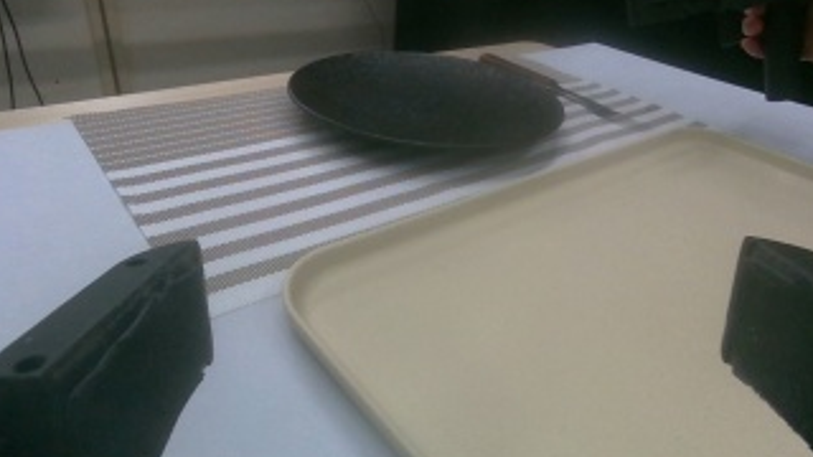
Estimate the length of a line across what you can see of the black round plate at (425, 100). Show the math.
Real size ≈ 20.4 cm
Edge pixels: (287, 91), (561, 110)
Size in pixels = sqrt((561 - 287)^2 + (110 - 91)^2) = 275 px
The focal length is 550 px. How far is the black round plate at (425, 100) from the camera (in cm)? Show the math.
Distance from the camera = focal length * real size / size in pixels = 550 * 20.4 / 275 = 40.8 cm
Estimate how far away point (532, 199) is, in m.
0.333
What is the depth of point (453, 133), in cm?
39.8
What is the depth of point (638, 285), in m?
0.269
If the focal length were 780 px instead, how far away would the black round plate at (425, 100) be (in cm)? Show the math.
Distance from the camera = focal length * real size / size in pixels = 780 * 20.4 / 275 = 57.9 cm
